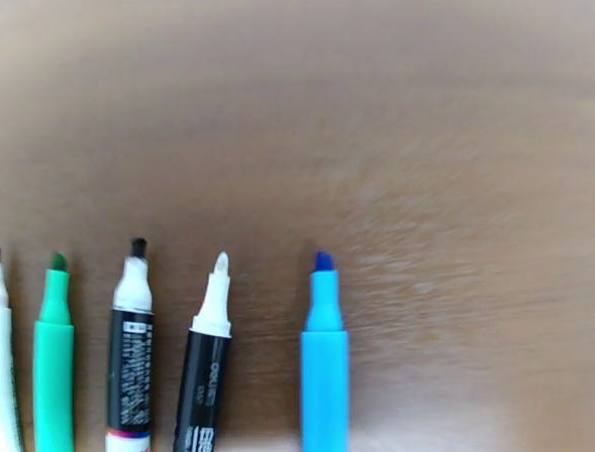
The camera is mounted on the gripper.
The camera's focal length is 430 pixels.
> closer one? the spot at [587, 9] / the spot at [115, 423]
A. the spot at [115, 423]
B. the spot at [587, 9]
A
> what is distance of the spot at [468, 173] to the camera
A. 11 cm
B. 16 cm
B
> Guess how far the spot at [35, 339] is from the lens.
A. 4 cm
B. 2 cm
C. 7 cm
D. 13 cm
D
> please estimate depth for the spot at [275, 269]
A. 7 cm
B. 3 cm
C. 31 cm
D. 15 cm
D
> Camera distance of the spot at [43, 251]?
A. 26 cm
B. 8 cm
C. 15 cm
C
